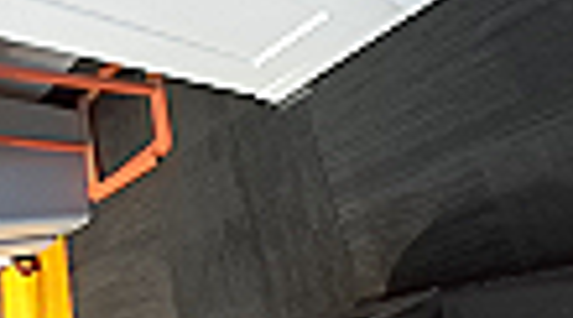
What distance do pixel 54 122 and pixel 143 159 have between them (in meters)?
0.421

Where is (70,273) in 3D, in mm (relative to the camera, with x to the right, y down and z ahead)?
(-778, 414, 1709)

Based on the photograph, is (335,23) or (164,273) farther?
(164,273)

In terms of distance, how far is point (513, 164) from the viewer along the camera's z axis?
72.2 cm

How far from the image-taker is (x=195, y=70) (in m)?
0.881

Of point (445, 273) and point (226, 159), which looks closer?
point (445, 273)

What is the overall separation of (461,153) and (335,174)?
27.1cm

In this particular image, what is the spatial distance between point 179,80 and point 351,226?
71.2 centimetres

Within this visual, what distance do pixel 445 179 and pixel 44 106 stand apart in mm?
1389

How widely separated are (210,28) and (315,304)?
0.600m

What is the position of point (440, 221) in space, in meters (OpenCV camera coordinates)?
(0.276, 0.112, 0.801)

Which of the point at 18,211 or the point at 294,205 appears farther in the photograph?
the point at 18,211

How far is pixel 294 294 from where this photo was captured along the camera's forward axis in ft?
3.334

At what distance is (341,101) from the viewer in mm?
955

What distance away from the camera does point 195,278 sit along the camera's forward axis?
124.2cm

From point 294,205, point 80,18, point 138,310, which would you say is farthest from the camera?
point 138,310

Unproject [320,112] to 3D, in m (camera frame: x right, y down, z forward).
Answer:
(0.076, -0.103, 0.991)

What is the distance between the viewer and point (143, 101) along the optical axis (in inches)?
57.04

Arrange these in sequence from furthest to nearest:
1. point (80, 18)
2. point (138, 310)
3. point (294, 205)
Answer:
point (138, 310) → point (294, 205) → point (80, 18)

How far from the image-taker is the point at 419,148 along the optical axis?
83.2 centimetres

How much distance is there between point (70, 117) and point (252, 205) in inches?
35.75

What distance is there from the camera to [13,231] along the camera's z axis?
4.768ft

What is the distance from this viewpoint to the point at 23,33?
0.697 m
